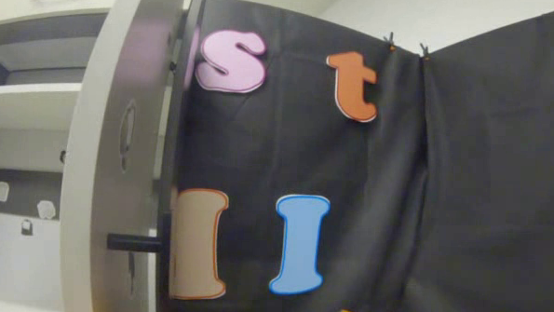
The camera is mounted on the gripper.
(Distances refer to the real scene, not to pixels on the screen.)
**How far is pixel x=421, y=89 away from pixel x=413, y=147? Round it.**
26 cm.

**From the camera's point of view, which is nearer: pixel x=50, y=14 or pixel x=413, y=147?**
Pixel x=50, y=14.

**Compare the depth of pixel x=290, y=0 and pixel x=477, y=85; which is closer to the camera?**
Pixel x=477, y=85.

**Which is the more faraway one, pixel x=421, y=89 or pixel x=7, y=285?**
Pixel x=421, y=89.

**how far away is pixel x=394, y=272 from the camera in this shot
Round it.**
76 cm.

